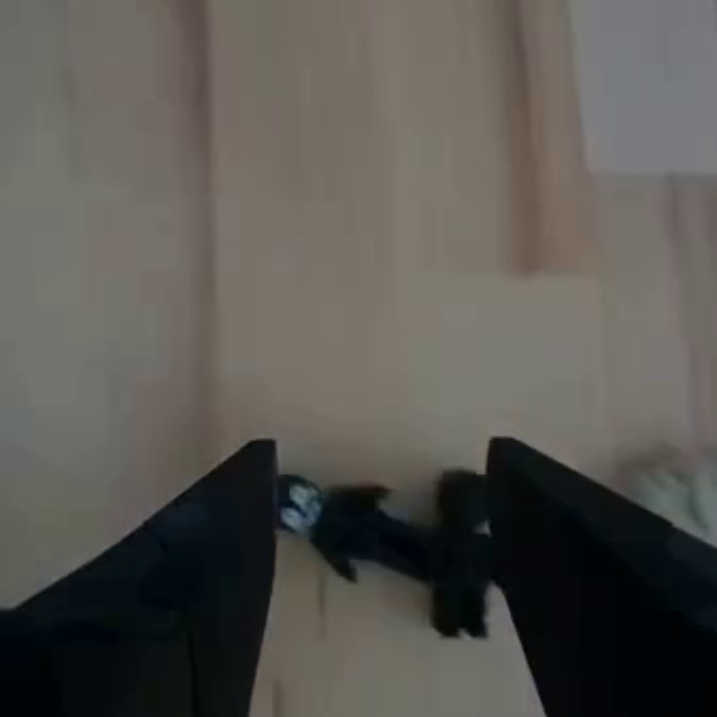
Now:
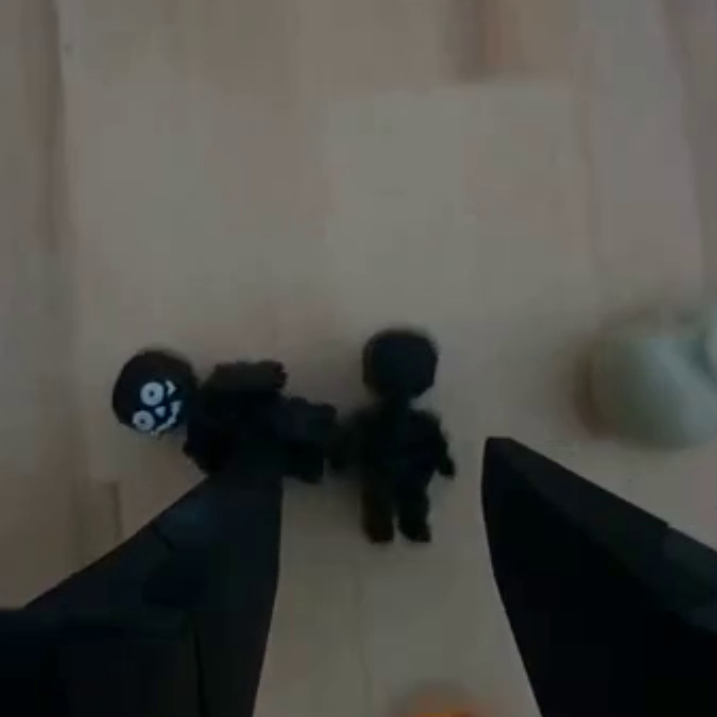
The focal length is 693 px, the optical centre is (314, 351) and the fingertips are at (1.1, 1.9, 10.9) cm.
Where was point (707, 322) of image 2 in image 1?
[696, 480]
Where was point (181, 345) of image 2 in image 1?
[304, 470]
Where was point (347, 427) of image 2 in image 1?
[425, 541]
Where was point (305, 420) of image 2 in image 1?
[398, 536]
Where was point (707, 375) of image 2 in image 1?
[696, 521]
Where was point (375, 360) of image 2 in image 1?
[451, 491]
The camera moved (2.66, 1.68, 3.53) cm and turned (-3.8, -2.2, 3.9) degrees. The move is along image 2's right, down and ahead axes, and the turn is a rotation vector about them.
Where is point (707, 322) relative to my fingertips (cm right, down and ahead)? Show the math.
Same point in image 1: (696, 480)
Lens distortion: small
Corrected for the turn = (696, 480) rotated by (3.8, 2.2, -3.9) degrees = (734, 408)
Parallax in y = 408 − 322 = 86 px
Pixels from centre = 408 − 351 = 57 px
Depth = (focal length × move down − pixels from centre × move ahead) / parallax = (693 × 1.68 − 57 × 3.53) / 86 = (1164.24 − 201.21) / 86 = 963.03 / 86 = 11.2 cm
Right of the camera = (x − centre x) × depth / focal length = (707 − 314) × 11.2 / 693 = 6.4 cm
Down from the camera = (y − centre y) × depth / focal length = (322 − 351) × 11.2 / 693 = -0.5 cm
Offset = (right, down, depth) − fingertips = (6.4, -0.5, 11.2) − (1.1, 1.9, 10.9) = (5.3, -2.4, 0.3) cm
Would closing now pinch that exact spot? no
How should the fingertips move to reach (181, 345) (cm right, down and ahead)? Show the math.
Same point in image 1: (304, 470)
Lens distortion: small
Corrected for the turn = (304, 470) rotated by (3.8, 2.2, -3.9) degrees = (337, 423)
Parallax in x = 337 − 181 = 156 px
Pixels from centre = 337 − 314 = 23 px
Depth = (focal length × move right − pixels from centre × move ahead) / parallax = (693 × 2.66 − 23 × 3.53) / 156 = (1843.38 − 81.19) / 156 = 1762.19 / 156 = 11.3 cm
Right of the camera = (x − centre x) × depth / focal length = (181 − 314) × 11.3 / 693 = -2.2 cm
Down from the camera = (y − centre y) × depth / focal length = (345 − 351) × 11.3 / 693 = -0.1 cm
Offset = (right, down, depth) − fingertips = (-2.2, -0.1, 11.3) − (1.1, 1.9, 10.9) = (-3.3, -2.0, 0.4) cm
Would closing now pinch that exact spot? maybe
